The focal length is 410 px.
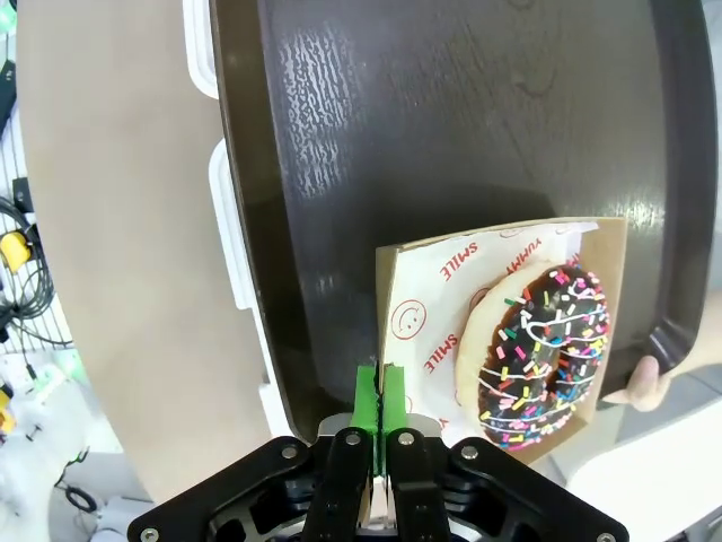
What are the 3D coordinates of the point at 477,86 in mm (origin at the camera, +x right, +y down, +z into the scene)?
(62, -105, 198)

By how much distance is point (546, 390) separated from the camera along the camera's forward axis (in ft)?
0.579

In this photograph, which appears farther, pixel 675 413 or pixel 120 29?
pixel 675 413

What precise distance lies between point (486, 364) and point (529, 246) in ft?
0.184

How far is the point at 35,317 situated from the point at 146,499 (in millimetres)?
1685

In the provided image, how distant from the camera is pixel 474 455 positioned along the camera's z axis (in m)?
0.100

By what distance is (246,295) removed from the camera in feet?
1.369

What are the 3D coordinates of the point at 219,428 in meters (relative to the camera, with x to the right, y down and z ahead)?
(-0.193, 0.200, 0.509)

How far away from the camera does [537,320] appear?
16.1cm

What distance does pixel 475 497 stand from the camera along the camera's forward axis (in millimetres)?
94

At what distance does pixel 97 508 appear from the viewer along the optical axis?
1760 mm

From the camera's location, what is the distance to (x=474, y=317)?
6.55 inches

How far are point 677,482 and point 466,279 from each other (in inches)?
42.93

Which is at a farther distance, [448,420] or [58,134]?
[58,134]

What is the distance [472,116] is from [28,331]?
0.804 metres

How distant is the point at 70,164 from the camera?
14.73 inches

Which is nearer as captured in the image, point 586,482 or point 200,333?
point 200,333
